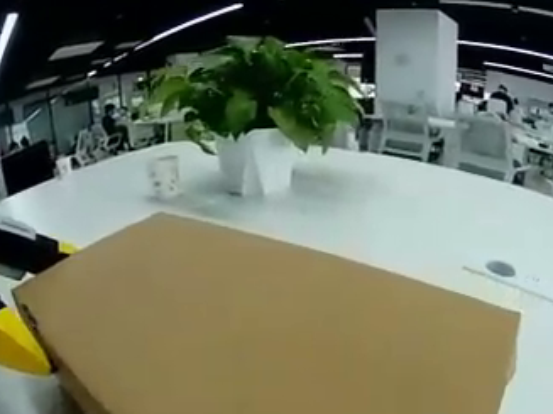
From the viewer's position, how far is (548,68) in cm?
470.5

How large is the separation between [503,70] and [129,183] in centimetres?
678.3

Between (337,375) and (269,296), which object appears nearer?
(337,375)

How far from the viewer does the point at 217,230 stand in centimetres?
24.5

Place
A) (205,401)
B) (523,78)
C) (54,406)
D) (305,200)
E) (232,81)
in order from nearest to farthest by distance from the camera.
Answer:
(205,401)
(54,406)
(232,81)
(305,200)
(523,78)

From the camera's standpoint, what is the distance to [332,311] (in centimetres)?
14.8

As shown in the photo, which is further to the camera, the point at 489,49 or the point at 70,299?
the point at 489,49

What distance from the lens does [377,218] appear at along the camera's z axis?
53.4 centimetres

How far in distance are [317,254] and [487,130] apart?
8.690 feet

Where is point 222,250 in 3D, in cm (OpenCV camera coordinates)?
(-3.3, 2.6, 21.6)

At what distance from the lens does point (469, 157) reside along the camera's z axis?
2427 mm

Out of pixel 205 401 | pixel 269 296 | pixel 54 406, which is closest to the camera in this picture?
pixel 205 401

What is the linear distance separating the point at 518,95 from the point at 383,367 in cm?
696.8

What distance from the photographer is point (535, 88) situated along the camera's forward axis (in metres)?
4.954

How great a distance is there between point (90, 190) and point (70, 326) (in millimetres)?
906

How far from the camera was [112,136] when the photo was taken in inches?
206.85

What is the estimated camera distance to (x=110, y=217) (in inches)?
25.47

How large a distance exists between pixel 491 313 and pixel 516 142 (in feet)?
9.353

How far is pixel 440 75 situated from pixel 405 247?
5.500m

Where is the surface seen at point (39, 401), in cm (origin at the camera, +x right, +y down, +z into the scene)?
(-19.8, 13.9, 21.0)

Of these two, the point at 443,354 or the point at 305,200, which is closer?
the point at 443,354

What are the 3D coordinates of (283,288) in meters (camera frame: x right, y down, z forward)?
(0.003, 0.040, 0.171)

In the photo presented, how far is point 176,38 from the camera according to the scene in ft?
19.230
